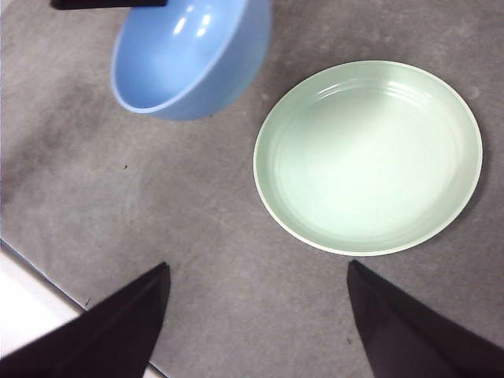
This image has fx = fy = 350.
**I'm curious how wide the green plate is.
A) 0.446 meters B) 0.198 meters C) 0.669 meters D) 0.297 meters**
B

**In this picture, how far from the camera is the green plate?
A) 0.343 meters B) 0.185 meters**
A

**Please estimate how far the green plate located at (368, 153) lies from the blue bowl located at (187, 55).
A) 0.049 meters B) 0.096 meters C) 0.025 meters D) 0.188 meters**
D

**camera to the blue bowl distance pls
A) 0.161 meters B) 0.300 meters**
B

